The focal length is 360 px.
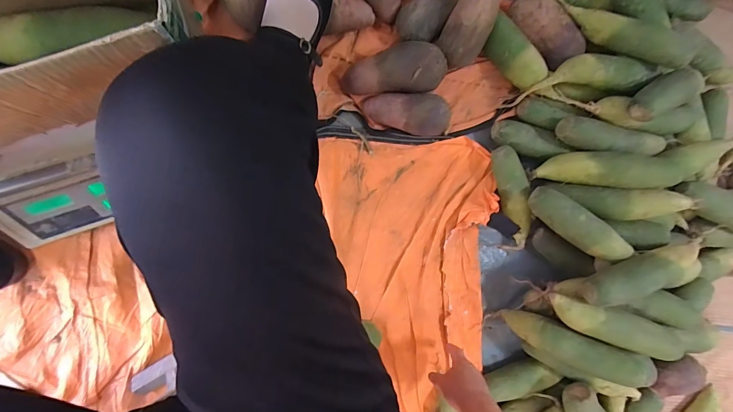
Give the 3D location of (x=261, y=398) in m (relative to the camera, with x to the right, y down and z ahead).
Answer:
(-0.075, 0.138, 0.260)

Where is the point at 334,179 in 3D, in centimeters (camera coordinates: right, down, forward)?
(-5.2, -4.4, 60.1)

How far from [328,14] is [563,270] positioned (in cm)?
60.9

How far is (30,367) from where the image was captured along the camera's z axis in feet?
1.85

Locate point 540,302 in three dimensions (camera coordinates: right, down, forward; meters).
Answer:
(0.304, 0.168, 0.635)

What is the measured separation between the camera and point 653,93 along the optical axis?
574 mm

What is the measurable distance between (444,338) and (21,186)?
0.68 meters

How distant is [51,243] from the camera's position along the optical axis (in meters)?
0.54

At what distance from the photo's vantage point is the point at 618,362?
1.867 feet

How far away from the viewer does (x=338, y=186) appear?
1.994 ft

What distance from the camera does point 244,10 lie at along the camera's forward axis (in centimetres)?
54.3

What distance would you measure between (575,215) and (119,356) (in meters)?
0.77

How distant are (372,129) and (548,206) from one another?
323mm

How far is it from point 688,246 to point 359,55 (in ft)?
2.06

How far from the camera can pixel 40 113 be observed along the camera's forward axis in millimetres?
270

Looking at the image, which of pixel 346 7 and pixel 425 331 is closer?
pixel 346 7

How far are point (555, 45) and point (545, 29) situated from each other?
0.03m

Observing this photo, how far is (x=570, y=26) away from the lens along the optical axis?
0.62 m

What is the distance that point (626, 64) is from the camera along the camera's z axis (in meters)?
0.59

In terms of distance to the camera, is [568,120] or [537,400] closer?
[568,120]
